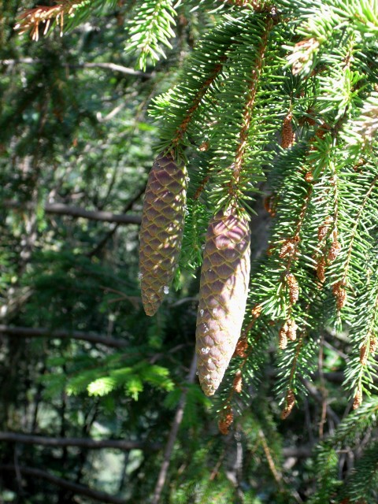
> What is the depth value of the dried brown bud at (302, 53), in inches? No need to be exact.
20
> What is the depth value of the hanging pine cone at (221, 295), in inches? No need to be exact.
23
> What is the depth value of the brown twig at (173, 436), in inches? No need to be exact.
43
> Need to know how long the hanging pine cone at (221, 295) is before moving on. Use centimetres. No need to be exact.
13
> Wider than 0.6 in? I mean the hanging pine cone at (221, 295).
Yes.
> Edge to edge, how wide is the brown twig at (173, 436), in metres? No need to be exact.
0.01
